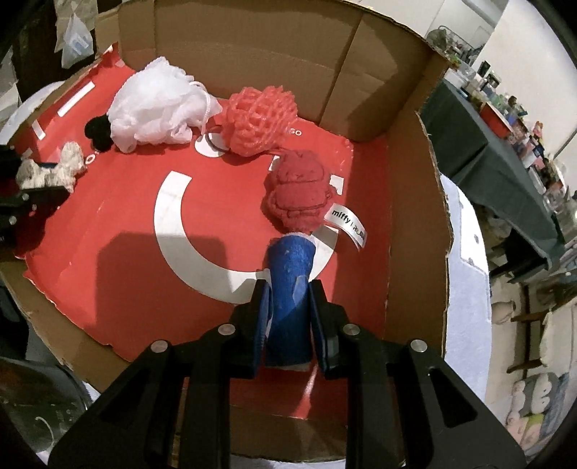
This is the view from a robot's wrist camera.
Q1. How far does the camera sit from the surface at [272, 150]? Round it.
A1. Roughly 19 cm from the viewpoint.

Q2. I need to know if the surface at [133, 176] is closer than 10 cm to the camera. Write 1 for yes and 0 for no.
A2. 0

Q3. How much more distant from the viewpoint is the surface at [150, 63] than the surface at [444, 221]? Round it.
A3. About 3 cm further away.

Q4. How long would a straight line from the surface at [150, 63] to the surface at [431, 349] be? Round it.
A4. About 26 cm.

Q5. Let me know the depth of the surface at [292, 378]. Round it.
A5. It's roughly 11 cm from the lens.

